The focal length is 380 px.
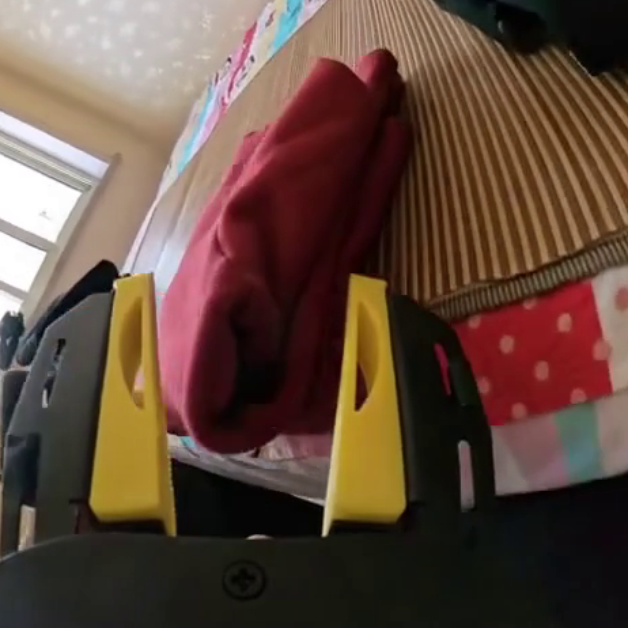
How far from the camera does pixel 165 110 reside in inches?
62.06

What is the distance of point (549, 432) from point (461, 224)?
10.7 cm

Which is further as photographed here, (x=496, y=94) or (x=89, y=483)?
(x=496, y=94)

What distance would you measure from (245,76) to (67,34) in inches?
43.45

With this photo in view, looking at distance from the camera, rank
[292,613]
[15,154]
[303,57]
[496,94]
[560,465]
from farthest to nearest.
[15,154], [303,57], [496,94], [560,465], [292,613]

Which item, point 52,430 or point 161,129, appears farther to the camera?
point 161,129

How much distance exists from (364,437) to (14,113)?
210.8 cm

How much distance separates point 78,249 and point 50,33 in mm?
1037

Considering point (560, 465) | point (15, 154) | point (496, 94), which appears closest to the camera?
point (560, 465)

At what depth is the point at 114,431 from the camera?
0.220 feet

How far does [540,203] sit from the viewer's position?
0.515 ft

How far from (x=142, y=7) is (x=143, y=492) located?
5.739ft

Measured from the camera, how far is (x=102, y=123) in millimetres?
1568

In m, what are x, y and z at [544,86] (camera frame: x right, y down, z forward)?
(0.134, -0.121, 0.172)

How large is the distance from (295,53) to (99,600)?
772 mm

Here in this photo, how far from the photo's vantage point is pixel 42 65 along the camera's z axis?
4.211 feet

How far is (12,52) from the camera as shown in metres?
1.180

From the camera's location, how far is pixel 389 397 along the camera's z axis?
0.273 feet

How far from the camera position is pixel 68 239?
1.413 meters

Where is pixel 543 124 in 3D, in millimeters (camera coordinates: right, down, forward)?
(123, -94, 167)

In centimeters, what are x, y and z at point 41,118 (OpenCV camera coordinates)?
(-128.8, -94.9, 137.7)

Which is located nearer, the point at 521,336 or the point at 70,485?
the point at 70,485

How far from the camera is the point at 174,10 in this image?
1.141 meters
